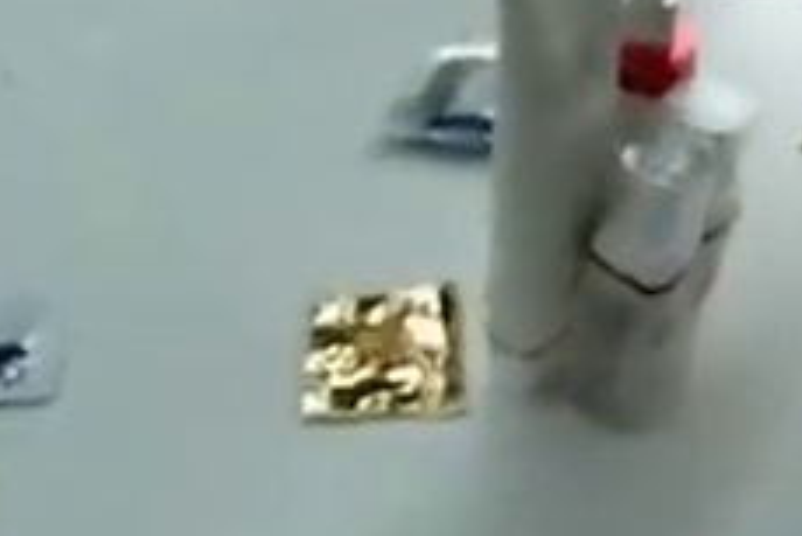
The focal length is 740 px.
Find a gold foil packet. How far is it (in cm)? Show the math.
Position in the image: (379, 345)
Edges: (306, 358), (460, 348)
Span in the image = √((460 − 306)² + (358 − 348)²) = 154 px
Physical span ≈ 6.2 cm
Depth = focal length × physical span / span in the image = 740 × 6.2 / 154 = 29.8 cm
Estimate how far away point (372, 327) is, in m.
0.31
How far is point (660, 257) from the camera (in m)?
0.21
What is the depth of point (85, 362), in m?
0.30
